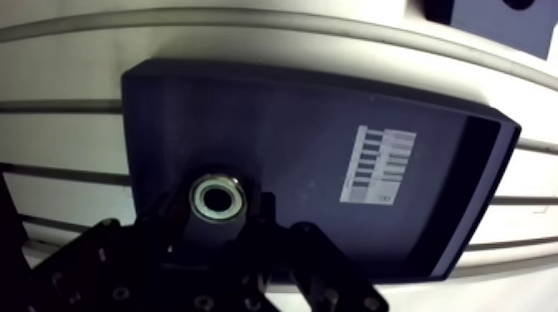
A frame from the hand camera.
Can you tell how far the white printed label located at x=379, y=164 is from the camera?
17.8 centimeters
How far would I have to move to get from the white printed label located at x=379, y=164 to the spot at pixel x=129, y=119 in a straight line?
13.6 centimeters
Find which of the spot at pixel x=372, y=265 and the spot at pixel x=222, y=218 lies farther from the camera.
the spot at pixel x=372, y=265
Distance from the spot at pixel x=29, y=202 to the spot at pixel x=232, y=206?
17.5 centimeters
